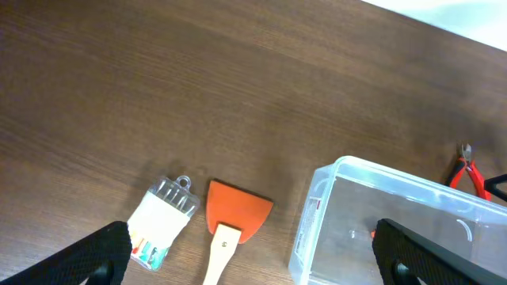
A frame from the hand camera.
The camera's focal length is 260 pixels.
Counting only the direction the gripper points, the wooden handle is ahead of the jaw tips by 19 centimeters.
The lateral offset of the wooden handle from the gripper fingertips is 4 centimeters to the left.
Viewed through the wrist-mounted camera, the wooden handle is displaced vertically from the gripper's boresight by 20 centimeters down.
